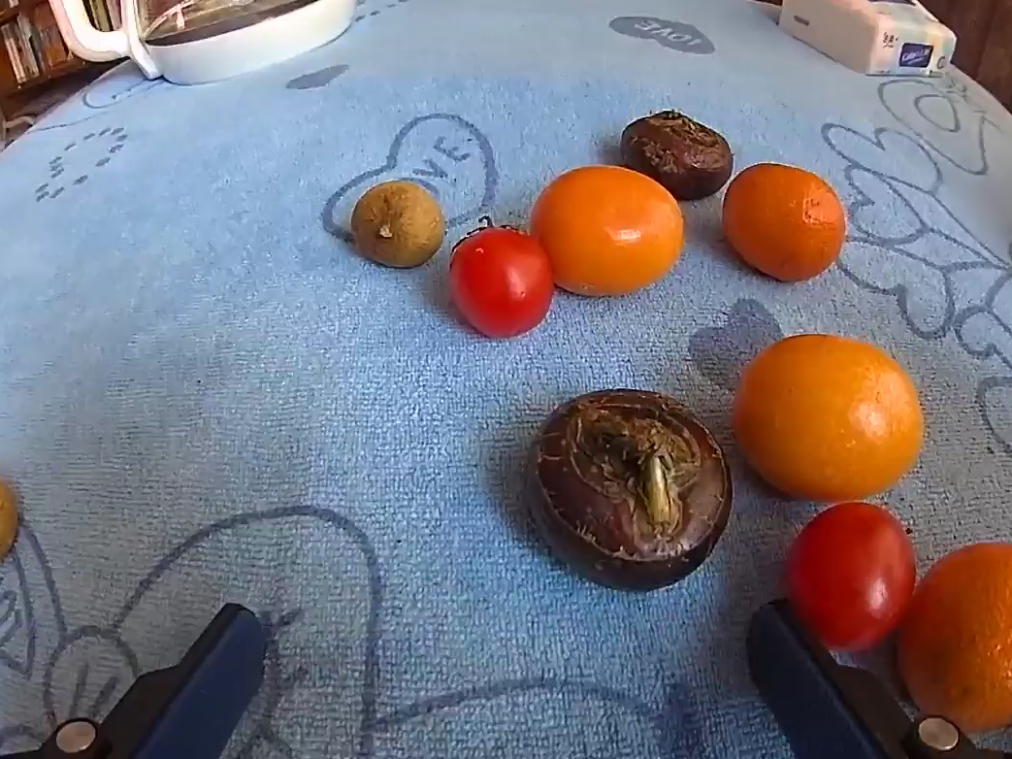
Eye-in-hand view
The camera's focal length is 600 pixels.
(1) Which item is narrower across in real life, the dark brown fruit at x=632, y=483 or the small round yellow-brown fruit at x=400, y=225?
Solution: the small round yellow-brown fruit
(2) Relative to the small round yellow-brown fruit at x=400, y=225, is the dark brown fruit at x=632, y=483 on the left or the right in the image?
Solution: right
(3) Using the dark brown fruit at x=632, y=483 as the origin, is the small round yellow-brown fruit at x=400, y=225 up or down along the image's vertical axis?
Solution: up
